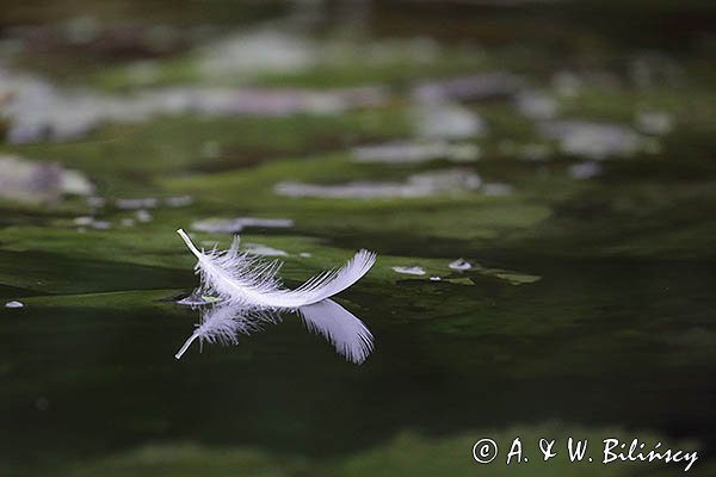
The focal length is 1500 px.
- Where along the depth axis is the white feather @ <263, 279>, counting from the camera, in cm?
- 54.0 cm
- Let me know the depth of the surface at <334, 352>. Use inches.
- 19.1 in
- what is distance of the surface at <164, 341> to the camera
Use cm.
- 49.2 cm
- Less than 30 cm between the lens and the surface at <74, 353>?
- No
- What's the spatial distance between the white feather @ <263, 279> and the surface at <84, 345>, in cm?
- 7.9 cm
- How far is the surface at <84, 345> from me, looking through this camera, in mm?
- 487 mm
